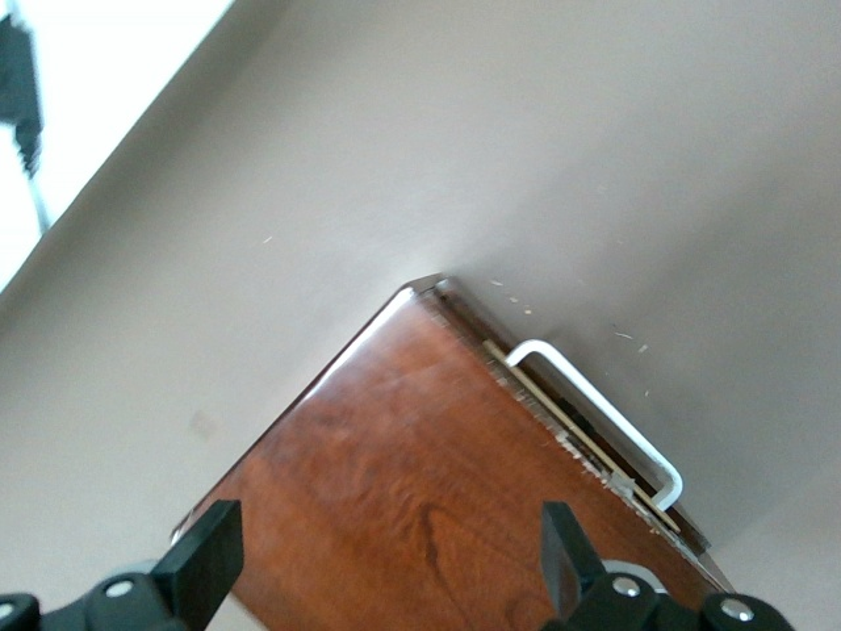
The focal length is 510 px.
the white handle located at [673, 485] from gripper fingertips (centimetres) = 29.5
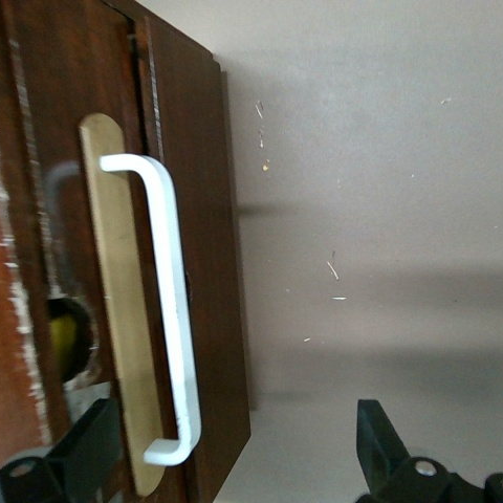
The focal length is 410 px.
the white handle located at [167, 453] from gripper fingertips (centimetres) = 8.0
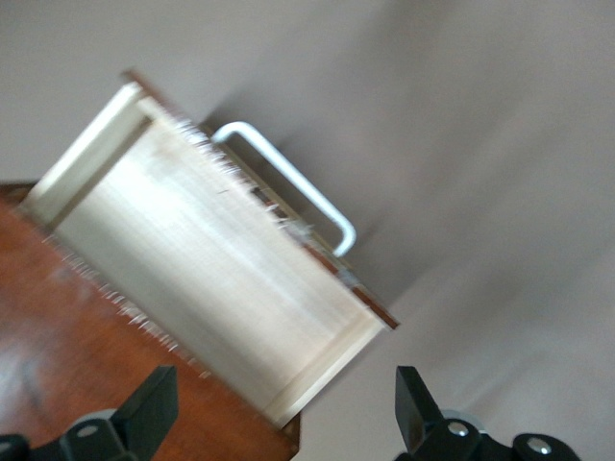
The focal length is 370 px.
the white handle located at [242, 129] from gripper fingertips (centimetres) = 26.8
